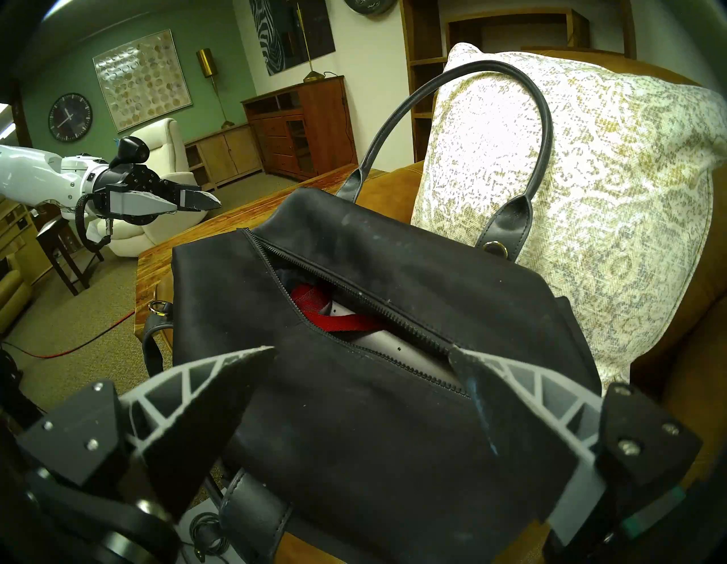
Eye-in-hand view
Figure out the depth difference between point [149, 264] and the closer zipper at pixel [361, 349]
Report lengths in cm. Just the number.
82.1
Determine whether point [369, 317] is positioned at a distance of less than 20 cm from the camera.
Nope.
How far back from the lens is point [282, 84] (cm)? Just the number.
308.8
